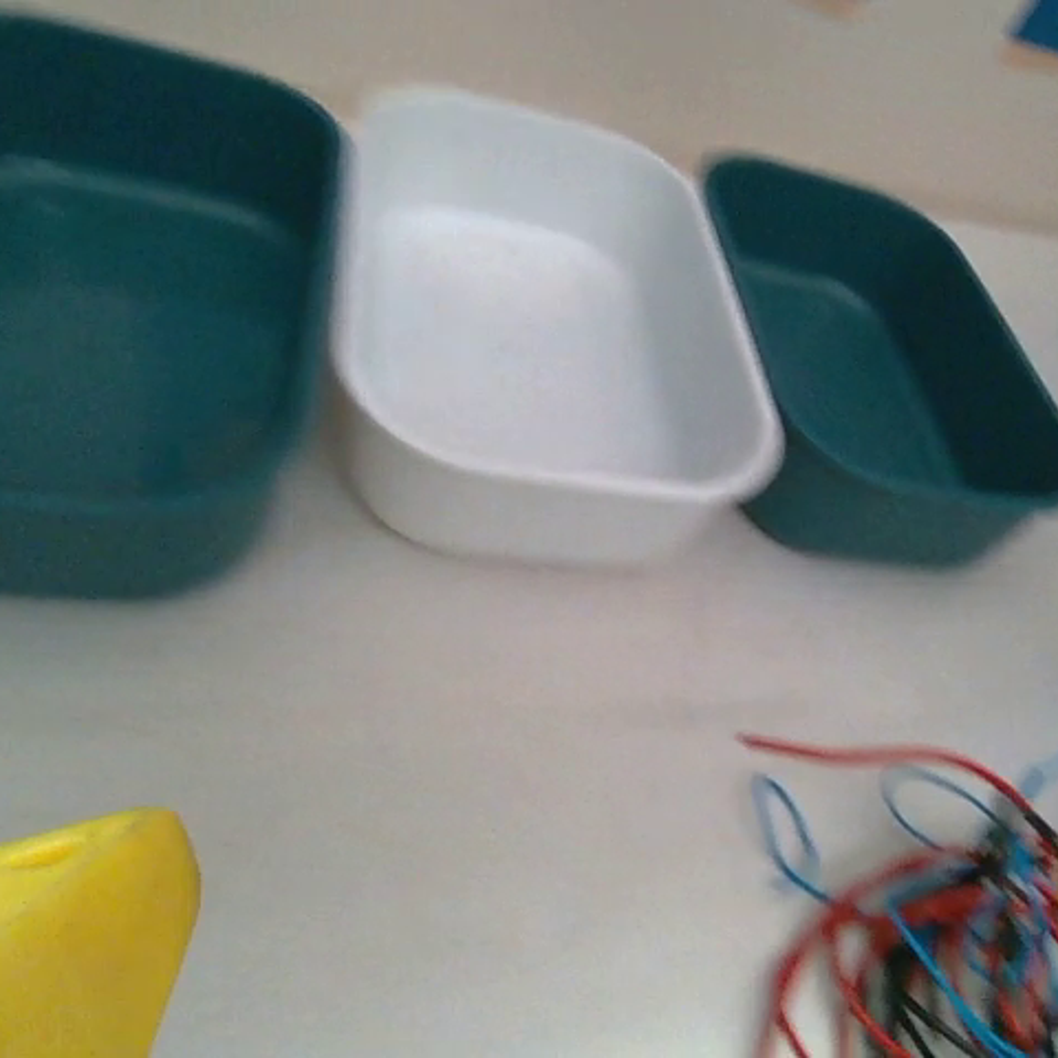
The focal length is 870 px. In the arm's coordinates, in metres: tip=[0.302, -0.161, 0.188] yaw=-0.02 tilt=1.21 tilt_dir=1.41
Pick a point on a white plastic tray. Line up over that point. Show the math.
White plastic tray: pixel (549, 369)
Going straight down, the gripper lands: below the image
Error right in the image ≈ 0.024 m
Error up in the image ≈ 0.292 m
Image right, in the arm's axes = (cos(yaw), sin(yaw)) = (cos(-0.02), sin(-0.02)) = (1.000, -0.020)
Image up, in the arm's axes = (-sin(yaw), cos(yaw)) = (0.020, 1.000)
Move = error right * image right + error up * image up = 0.024 * (1.000, -0.020) + 0.292 * (0.020, 1.000) = (0.030, 0.292) m
New position = tip + move = (0.302, -0.161) + (0.030, 0.292) = (0.332, 0.131) m
Length of the move = sqrt(0.030^2 + 0.292^2) = 0.294 m
Lined up before the move (within 0.02 m)? 0.294 >= 0.02, so no
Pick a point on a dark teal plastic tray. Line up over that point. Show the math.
Dark teal plastic tray: pixel (926, 430)
Going straight down, the gripper lands: below the image
Error right in the image ≈ 0.239 m
Error up in the image ≈ 0.325 m
Image right, in the arm's axes = (cos(yaw), sin(yaw)) = (cos(-0.02), sin(-0.02)) = (1.000, -0.020)
Image up, in the arm's axes = (-sin(yaw), cos(yaw)) = (0.020, 1.000)
Move = error right * image right + error up * image up = 0.239 * (1.000, -0.020) + 0.325 * (0.020, 1.000) = (0.245, 0.320) m
New position = tip + move = (0.302, -0.161) + (0.245, 0.320) = (0.547, 0.159) m
Length of the move = sqrt(0.245^2 + 0.320^2) = 0.403 m
Lined up before the move (within 0.02 m)? 0.403 >= 0.02, so no
